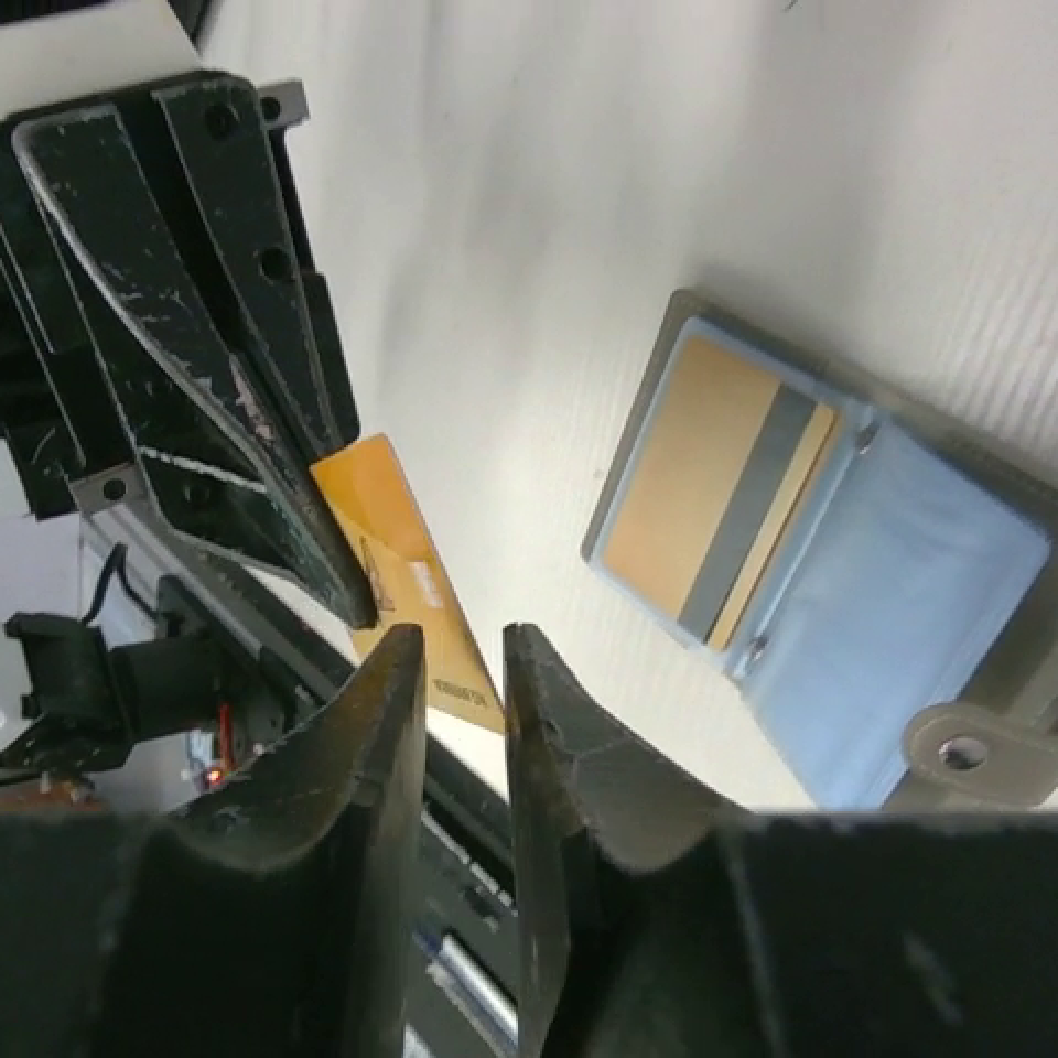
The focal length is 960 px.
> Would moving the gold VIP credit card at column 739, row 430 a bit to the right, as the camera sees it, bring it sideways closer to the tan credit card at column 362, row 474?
No.
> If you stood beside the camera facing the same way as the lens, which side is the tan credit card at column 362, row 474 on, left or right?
Left.
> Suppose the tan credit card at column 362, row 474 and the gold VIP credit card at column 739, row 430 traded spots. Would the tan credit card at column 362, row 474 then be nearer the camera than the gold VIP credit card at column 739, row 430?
No.
